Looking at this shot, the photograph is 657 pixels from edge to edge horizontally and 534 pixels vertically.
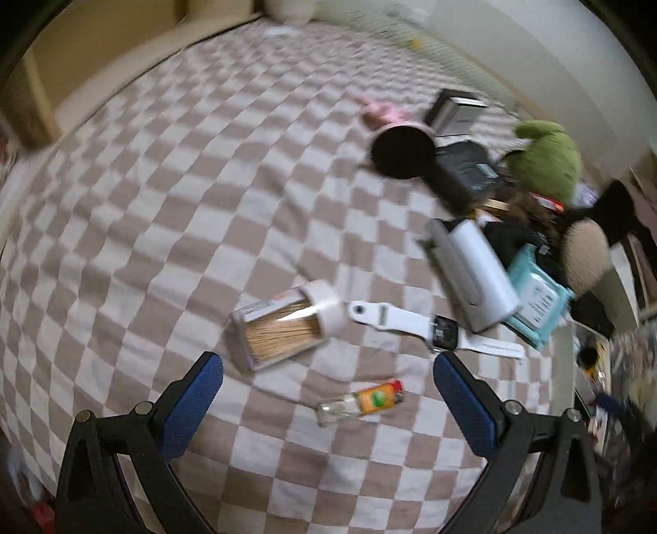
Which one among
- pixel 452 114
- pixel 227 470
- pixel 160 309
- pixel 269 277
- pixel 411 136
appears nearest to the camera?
pixel 227 470

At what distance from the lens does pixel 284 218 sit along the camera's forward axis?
255 mm

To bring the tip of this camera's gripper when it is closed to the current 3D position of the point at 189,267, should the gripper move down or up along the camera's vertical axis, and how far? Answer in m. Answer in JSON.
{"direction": "up", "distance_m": 0.048}

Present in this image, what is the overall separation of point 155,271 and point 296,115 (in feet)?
0.959

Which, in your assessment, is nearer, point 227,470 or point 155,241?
point 227,470

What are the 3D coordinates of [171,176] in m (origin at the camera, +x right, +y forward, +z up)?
(-0.175, 0.228, 0.119)

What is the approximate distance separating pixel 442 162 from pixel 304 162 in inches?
7.55

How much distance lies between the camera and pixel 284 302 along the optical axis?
0.184 metres

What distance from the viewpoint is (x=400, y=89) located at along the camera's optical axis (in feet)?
1.445

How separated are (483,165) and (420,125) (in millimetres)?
140

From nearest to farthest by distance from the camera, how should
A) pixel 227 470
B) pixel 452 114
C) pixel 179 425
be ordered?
1. pixel 179 425
2. pixel 227 470
3. pixel 452 114

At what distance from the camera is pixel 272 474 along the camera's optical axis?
16.1 centimetres

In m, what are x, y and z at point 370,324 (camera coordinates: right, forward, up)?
(0.041, 0.233, -0.041)

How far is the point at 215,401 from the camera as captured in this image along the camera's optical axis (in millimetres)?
173

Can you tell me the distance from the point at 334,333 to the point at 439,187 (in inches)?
10.71

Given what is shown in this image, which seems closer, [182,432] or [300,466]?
[182,432]

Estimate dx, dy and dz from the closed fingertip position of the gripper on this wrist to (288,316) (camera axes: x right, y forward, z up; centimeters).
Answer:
(-3.0, 6.4, 0.7)

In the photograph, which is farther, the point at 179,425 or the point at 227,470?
the point at 227,470

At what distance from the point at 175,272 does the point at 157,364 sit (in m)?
0.083

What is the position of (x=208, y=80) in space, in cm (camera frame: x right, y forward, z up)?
(-20.4, 29.6, 34.9)

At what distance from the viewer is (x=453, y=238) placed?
0.248 meters

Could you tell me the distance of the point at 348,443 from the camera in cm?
18.9

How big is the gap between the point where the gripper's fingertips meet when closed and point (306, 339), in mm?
69

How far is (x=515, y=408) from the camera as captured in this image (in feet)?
0.197

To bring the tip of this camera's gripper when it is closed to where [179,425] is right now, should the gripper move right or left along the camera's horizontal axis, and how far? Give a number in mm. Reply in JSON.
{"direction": "left", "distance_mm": 51}

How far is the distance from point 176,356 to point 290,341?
98 mm

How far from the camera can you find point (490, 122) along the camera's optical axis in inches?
20.44
